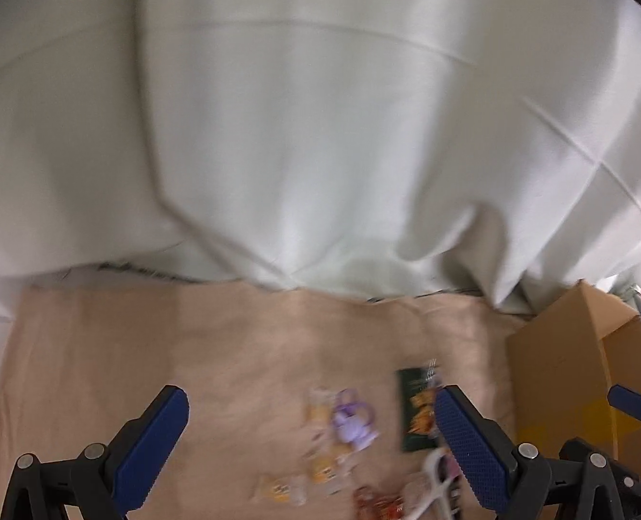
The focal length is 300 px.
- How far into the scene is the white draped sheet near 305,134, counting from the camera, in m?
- 0.229 metres
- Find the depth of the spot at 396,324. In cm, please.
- 35.5 centimetres
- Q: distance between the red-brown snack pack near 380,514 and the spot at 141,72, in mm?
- 441 millimetres
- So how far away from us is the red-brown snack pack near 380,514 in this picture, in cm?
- 20.7 centimetres
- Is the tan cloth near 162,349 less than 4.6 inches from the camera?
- no
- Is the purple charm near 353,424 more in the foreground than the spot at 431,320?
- yes
